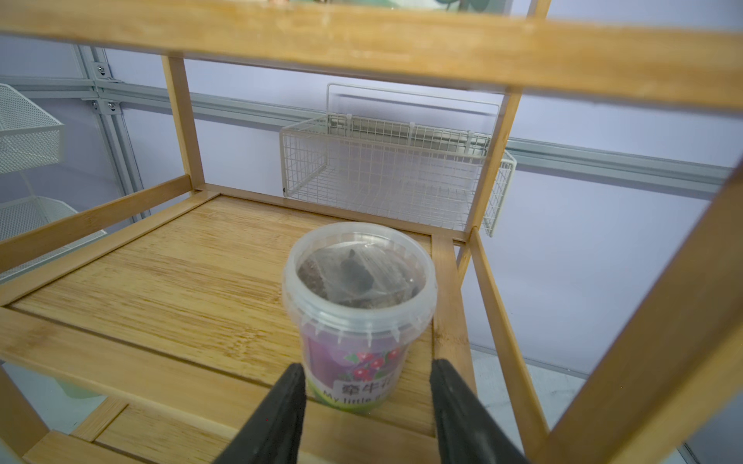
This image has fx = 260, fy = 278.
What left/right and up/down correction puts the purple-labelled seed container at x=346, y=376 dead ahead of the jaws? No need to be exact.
9 mm to the left; 9 mm down
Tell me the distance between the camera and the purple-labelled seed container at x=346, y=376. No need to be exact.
105 mm
